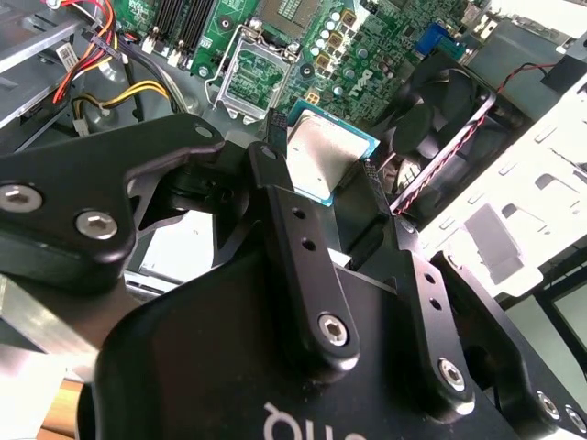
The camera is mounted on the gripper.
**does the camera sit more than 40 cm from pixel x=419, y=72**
No

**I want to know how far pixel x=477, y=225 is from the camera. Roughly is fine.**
35 cm

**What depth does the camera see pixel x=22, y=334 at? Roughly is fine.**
7 cm

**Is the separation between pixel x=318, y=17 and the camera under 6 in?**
No

